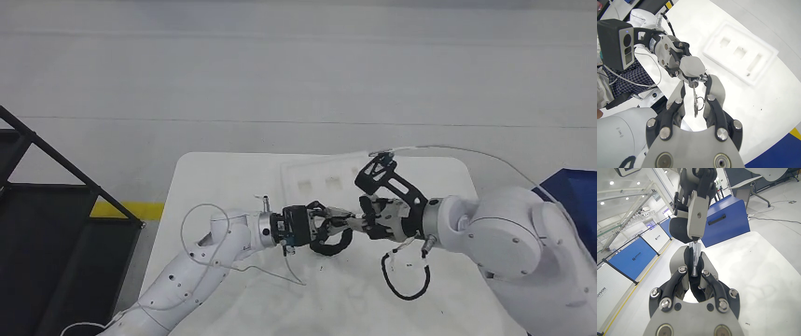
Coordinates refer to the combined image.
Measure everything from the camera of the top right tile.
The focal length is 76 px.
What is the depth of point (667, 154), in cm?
4.8
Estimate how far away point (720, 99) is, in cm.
9.4
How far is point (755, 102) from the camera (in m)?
0.376
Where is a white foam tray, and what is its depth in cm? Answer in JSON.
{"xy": [740, 54], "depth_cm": 37.5}
